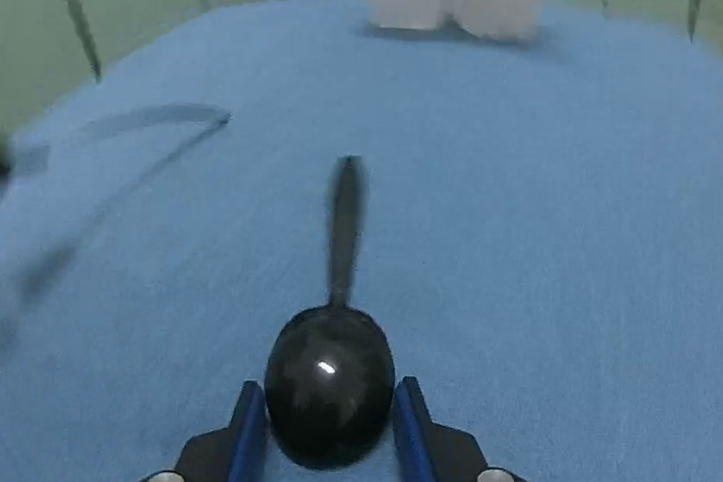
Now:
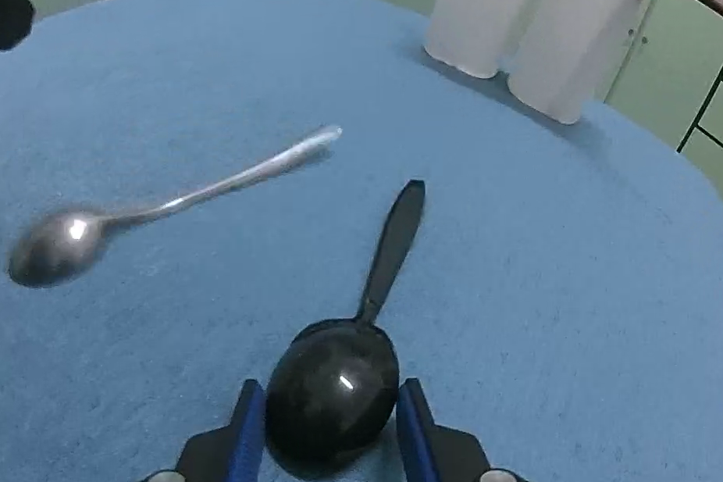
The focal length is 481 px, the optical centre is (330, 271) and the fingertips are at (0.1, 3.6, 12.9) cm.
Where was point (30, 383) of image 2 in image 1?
[78, 412]
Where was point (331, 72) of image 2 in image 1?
[287, 75]
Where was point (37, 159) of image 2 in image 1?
[50, 235]
